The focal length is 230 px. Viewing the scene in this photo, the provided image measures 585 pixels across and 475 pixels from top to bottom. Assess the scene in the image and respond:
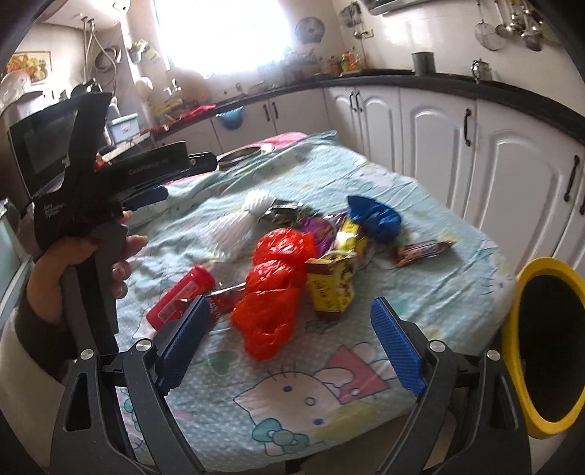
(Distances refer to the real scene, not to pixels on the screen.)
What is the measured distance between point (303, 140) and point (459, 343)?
57.3 cm

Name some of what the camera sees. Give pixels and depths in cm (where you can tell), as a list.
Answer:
- blue wrapper (376, 217): 22.5 cm
- red cylindrical tube (181, 296): 21.3 cm
- crumpled red plastic bag (274, 285): 16.7 cm
- yellow carton (331, 288): 16.9 cm
- tabletop (438, 292): 17.1 cm
- yellow bin (512, 329)

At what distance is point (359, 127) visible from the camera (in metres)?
1.165

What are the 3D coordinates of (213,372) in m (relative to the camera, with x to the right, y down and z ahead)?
(-0.068, 0.116, 0.164)

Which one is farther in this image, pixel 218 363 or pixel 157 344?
pixel 218 363

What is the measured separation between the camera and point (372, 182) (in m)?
0.341

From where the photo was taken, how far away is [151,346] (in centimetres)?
6.6

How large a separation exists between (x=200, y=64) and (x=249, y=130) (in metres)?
0.951

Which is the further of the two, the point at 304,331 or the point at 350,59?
the point at 350,59

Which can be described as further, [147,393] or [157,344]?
[157,344]

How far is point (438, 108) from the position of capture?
559 millimetres

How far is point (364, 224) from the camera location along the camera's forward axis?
23.0cm

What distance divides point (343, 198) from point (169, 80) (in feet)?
6.718

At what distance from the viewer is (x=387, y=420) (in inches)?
4.58

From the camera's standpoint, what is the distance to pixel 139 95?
119.0 centimetres

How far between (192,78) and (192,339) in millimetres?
2167

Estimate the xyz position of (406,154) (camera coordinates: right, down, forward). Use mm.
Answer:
(528, -390, 870)

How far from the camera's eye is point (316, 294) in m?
0.178
